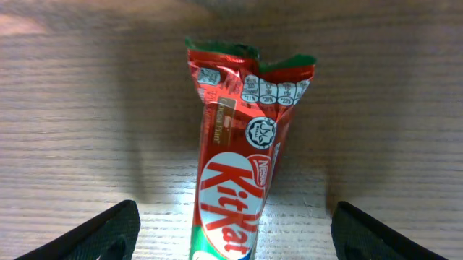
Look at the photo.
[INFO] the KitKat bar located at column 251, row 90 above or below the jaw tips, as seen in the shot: above
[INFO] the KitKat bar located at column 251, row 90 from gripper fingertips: 5 cm
